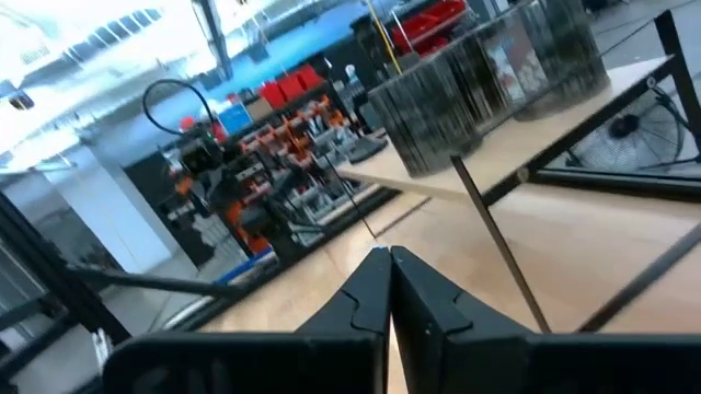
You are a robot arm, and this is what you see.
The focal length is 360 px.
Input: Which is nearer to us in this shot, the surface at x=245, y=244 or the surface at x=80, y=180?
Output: The surface at x=245, y=244.
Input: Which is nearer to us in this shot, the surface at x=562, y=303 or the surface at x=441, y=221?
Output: The surface at x=562, y=303.
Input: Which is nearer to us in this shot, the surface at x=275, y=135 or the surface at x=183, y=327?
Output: The surface at x=183, y=327.
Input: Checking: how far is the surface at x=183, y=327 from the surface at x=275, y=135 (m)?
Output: Approximately 1.74 m.
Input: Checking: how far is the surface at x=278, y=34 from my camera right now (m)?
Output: Approximately 3.96 m.
